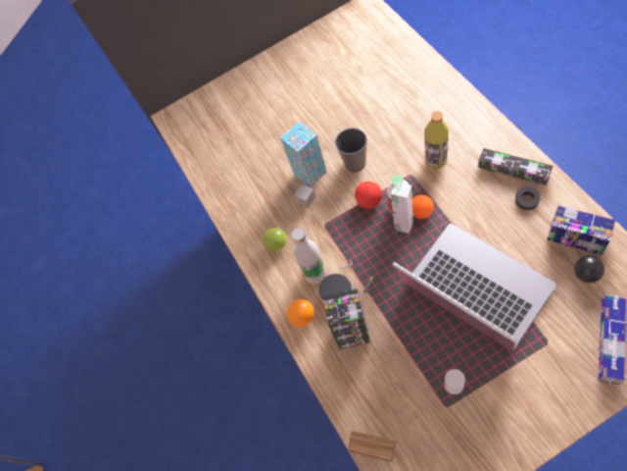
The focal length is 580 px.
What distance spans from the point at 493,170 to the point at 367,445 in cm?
80.0

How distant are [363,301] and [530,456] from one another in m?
0.513

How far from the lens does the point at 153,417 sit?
2257 mm

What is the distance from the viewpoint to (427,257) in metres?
1.484

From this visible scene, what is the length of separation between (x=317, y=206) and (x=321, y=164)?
4.69 inches

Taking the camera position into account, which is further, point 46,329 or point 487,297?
point 46,329

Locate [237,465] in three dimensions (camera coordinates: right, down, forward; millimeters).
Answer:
(-279, 846, 2119)

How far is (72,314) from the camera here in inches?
99.61

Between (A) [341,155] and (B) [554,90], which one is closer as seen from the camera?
(A) [341,155]

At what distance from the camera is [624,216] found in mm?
2294

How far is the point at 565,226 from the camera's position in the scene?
4.542 ft

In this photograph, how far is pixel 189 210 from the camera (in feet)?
8.771

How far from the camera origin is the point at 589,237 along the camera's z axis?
137.5 cm

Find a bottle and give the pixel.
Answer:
(308, 257)

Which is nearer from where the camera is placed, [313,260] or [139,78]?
[313,260]

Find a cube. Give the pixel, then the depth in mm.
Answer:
(305, 195), 1601 mm

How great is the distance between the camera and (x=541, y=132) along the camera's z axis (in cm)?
253.4

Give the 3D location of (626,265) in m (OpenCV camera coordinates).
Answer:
(0.760, 0.073, 1.398)

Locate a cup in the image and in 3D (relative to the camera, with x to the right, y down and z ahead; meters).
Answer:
(352, 144), at (0.110, -0.259, 1.643)

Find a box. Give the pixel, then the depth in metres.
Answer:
(402, 207), 1.425 metres

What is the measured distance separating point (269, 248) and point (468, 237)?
52.4 cm
